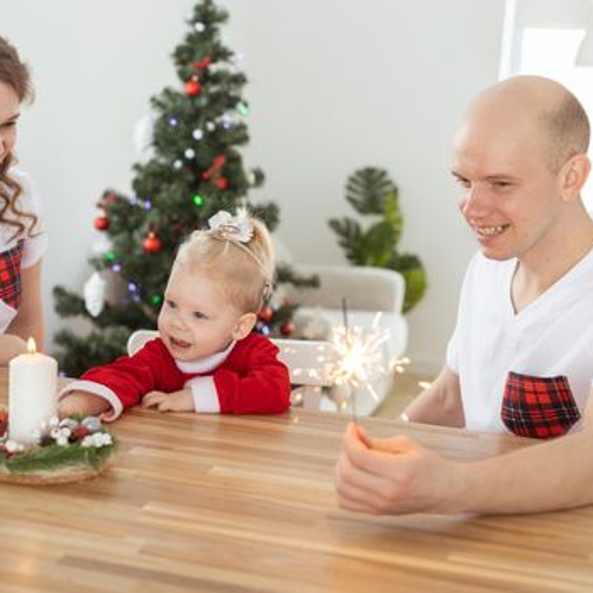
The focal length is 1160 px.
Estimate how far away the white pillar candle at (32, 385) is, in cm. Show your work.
Endpoints: (33, 338), (29, 445)
Real size ≈ 14.8 cm
Size in the image = √((33 − 29)² + (445 − 338)²) = 107 px
Distance = focal length × real size ÷ size in the image = 1160 × 14.8 ÷ 107 = 160.4 cm
